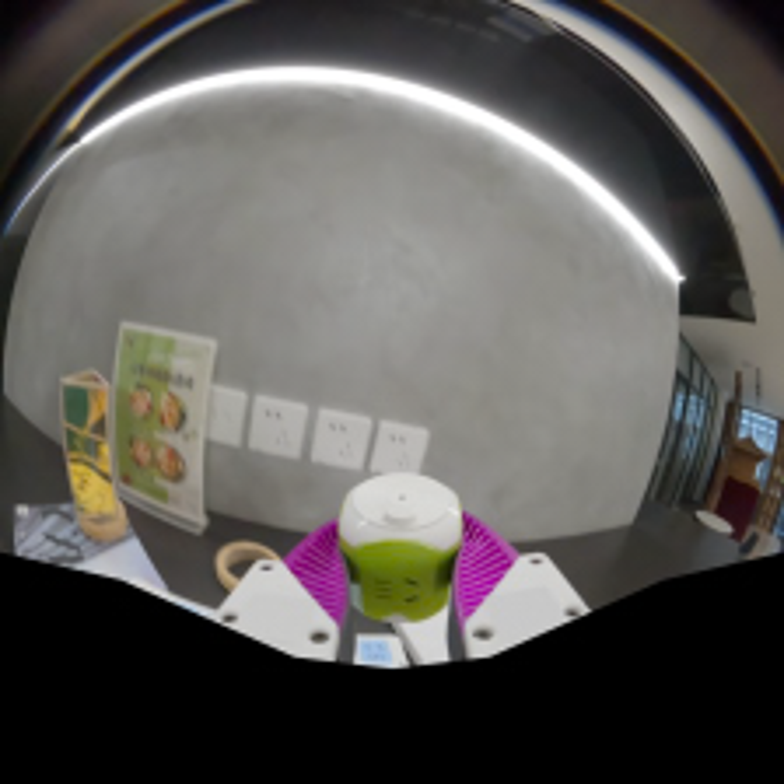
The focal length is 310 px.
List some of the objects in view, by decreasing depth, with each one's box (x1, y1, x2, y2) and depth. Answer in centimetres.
white wall socket: [371, 420, 430, 472], 50.8 cm
white wall socket: [312, 410, 371, 469], 48.5 cm
white wall socket: [248, 396, 308, 458], 46.0 cm
white wall socket: [206, 385, 248, 448], 43.9 cm
green menu sign: [112, 322, 217, 532], 36.3 cm
beige tape roll: [214, 542, 280, 592], 33.9 cm

